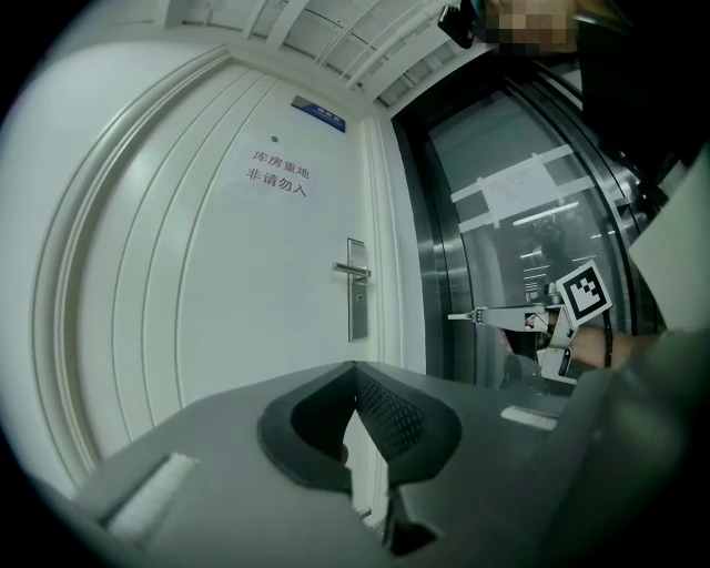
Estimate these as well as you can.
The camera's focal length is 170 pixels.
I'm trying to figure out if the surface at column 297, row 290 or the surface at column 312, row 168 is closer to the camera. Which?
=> The surface at column 297, row 290.
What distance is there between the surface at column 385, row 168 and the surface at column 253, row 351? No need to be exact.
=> Around 35 in, point to point.
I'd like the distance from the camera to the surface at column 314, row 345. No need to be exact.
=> Approximately 17 in.
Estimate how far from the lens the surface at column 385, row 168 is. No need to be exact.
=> 28 in from the camera.
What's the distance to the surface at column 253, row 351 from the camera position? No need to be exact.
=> It's about 13 in away.
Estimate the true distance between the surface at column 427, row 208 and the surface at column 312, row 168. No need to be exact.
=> I'd say 23 in.
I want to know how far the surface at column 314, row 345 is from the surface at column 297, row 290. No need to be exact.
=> They're about 6 in apart.
